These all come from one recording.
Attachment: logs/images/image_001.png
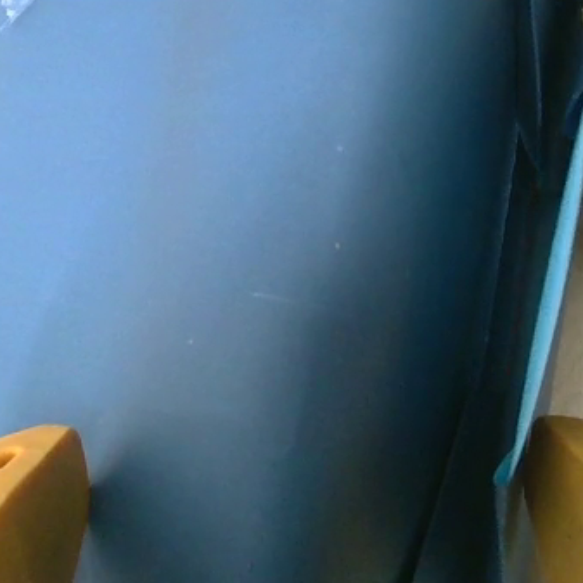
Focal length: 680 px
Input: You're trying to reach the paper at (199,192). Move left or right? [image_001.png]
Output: left
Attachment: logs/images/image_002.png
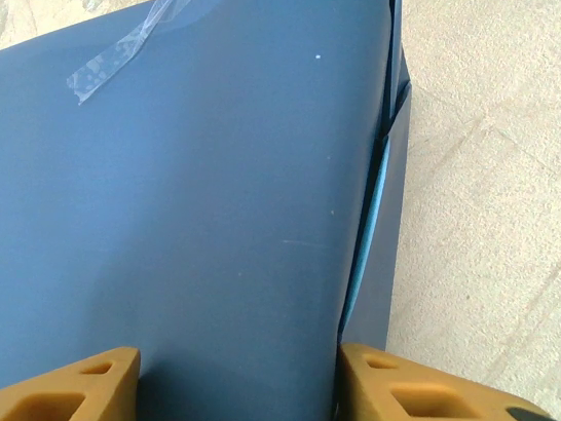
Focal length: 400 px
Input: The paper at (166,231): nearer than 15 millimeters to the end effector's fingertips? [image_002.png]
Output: no
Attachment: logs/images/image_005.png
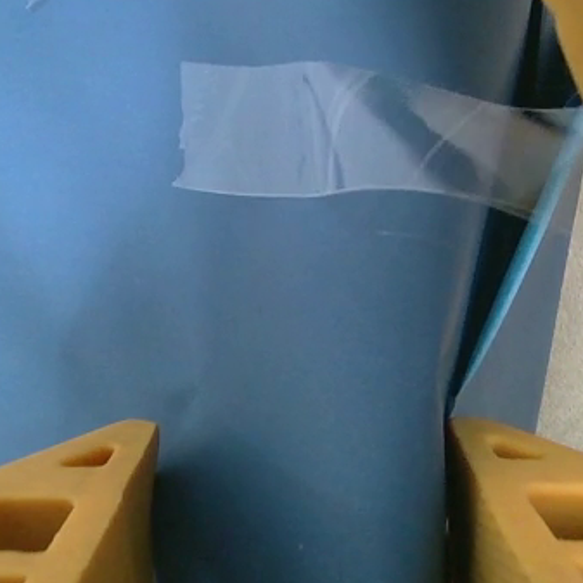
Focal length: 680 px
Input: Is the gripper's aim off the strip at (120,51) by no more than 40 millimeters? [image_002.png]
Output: no
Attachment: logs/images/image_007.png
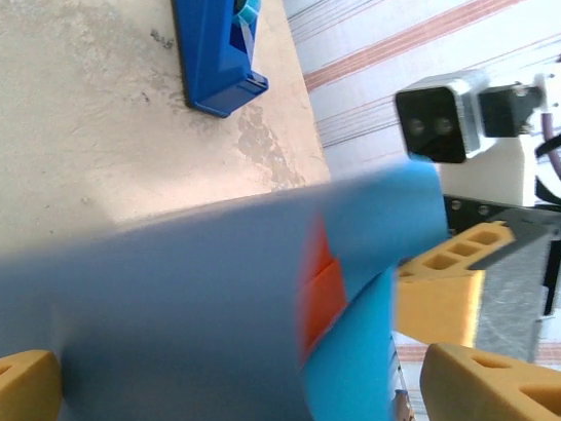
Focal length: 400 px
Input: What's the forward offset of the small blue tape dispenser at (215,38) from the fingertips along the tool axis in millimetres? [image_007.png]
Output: roughly 342 millimeters
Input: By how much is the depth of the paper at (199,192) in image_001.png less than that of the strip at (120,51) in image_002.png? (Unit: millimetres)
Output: 31 millimeters
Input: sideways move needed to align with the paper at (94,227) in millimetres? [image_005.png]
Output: left: 33 millimeters
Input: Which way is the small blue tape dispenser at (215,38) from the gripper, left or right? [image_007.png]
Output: left
